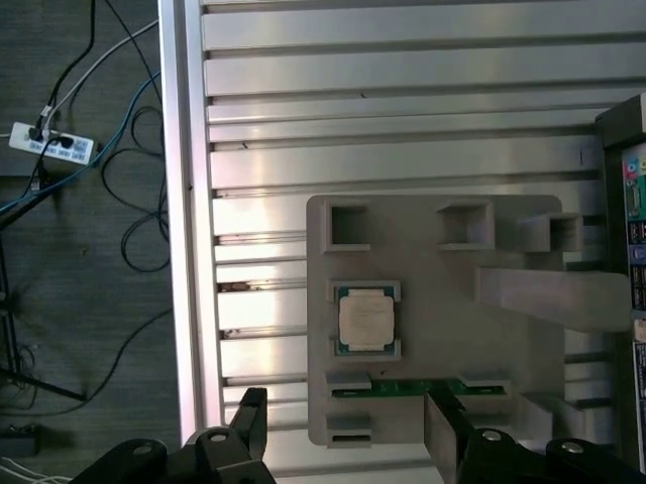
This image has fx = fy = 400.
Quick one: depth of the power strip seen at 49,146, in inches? ~44.2 inches
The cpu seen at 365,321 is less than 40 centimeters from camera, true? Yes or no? yes
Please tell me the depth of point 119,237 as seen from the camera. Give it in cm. ~114.8 centimeters
